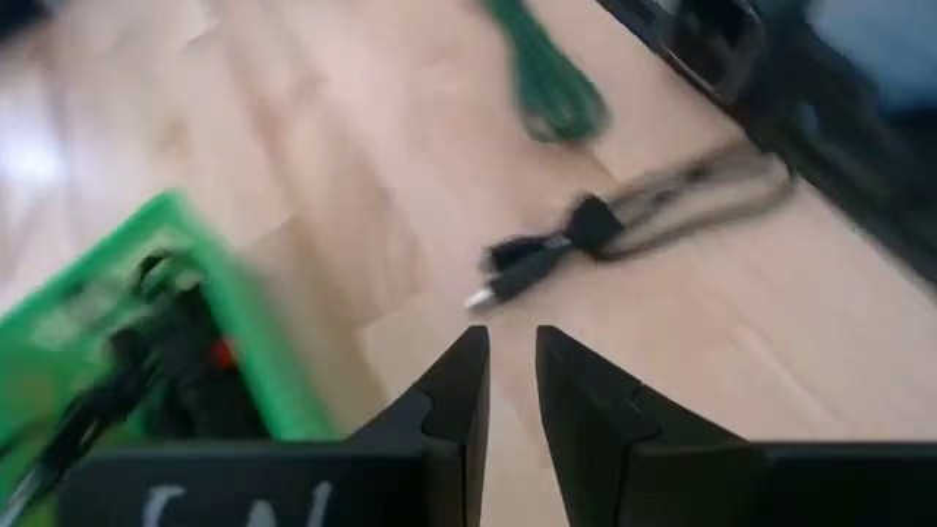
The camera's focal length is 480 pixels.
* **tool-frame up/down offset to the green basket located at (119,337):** Down 1.6 inches
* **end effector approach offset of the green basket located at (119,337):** 3.2 inches
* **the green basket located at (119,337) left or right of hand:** Left
